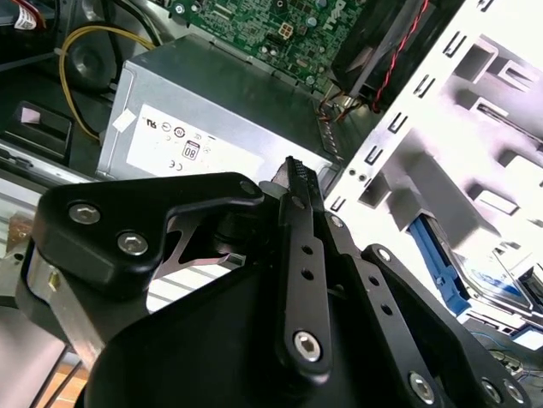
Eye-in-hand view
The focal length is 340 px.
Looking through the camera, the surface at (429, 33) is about 17 cm away.
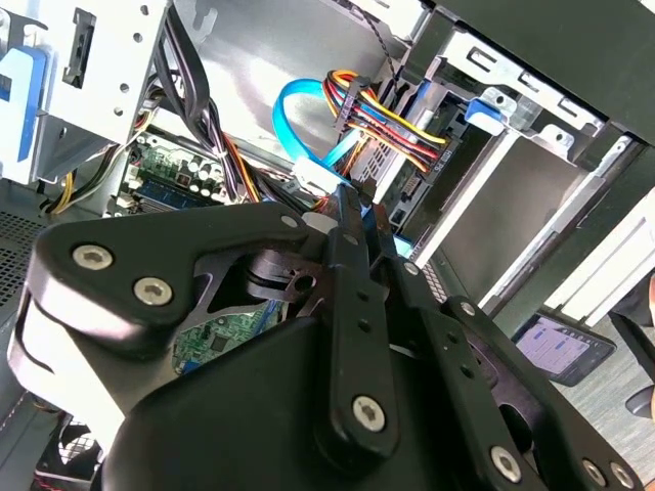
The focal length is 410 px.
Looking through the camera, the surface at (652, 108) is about 17 cm away.
